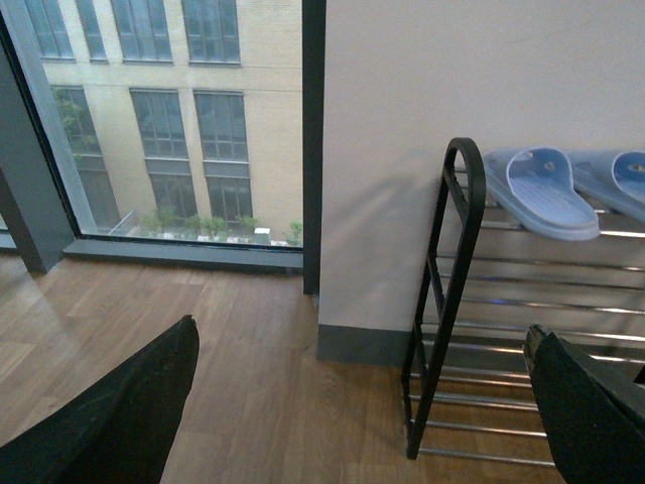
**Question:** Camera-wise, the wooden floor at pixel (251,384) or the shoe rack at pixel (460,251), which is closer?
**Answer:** The shoe rack, by the look of it.

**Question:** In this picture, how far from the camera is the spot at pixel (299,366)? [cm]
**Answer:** 88.6 cm or so.

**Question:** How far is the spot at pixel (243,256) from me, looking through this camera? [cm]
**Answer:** Its depth is about 121.5 cm.

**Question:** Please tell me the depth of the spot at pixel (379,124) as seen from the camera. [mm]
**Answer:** About 562 mm.

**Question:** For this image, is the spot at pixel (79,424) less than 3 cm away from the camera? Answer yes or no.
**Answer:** no

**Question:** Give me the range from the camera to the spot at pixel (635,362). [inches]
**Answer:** About 27.2 in from the camera.

